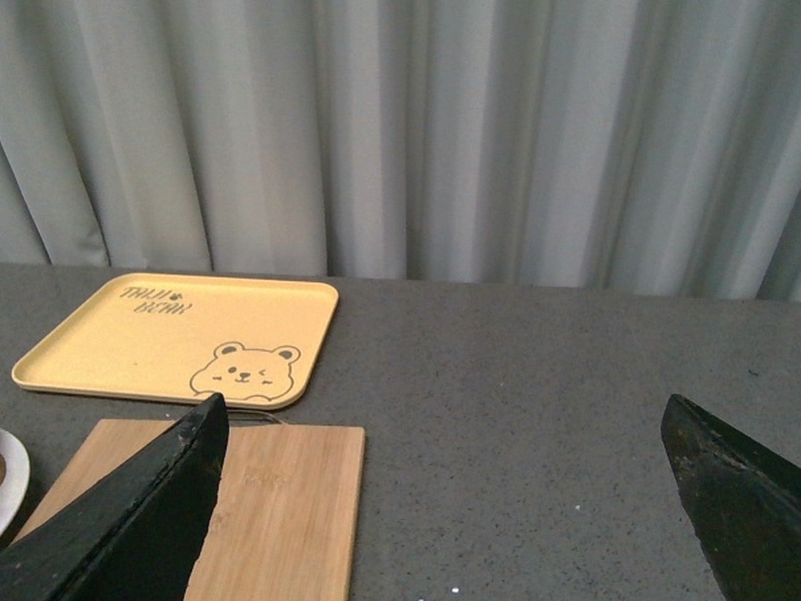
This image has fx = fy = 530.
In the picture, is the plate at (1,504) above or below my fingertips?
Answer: below
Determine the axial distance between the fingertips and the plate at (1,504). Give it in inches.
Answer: 7.2
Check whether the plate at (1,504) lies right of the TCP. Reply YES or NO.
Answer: NO
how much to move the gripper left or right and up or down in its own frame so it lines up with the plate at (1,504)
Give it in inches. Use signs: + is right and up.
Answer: (-11.9, -10.6)
